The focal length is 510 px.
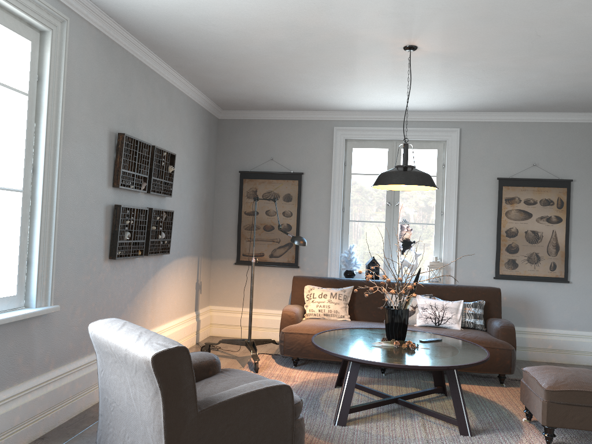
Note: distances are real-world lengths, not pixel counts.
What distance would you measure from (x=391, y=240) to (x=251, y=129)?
215cm

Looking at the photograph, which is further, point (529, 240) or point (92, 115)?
point (529, 240)

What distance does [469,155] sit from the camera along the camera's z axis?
19.2 ft

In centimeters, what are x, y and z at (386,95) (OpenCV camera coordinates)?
(93, -126, 527)

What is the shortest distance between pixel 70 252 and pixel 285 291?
313cm

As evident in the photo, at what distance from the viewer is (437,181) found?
19.4 ft

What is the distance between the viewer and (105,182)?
3.77 meters

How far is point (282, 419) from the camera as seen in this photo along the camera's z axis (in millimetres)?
2495

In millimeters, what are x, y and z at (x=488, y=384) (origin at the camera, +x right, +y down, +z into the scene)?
(1720, 1480, 4586)

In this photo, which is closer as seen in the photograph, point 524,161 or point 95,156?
point 95,156

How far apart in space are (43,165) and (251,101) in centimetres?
305

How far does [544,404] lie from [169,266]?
3387 mm

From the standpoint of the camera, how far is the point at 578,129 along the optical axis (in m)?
5.67

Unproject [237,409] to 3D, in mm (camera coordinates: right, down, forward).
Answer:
(-266, 867, 2328)

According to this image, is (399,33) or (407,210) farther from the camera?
(407,210)

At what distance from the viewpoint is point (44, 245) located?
308cm

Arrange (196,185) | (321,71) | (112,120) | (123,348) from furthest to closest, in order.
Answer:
(196,185)
(321,71)
(112,120)
(123,348)

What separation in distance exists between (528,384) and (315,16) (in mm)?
2890

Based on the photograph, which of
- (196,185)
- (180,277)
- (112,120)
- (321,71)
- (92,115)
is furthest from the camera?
(196,185)

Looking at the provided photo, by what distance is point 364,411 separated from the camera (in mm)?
3721

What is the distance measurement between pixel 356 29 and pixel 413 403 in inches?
107

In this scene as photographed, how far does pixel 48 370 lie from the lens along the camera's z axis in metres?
3.20

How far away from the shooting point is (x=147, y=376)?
2137 mm
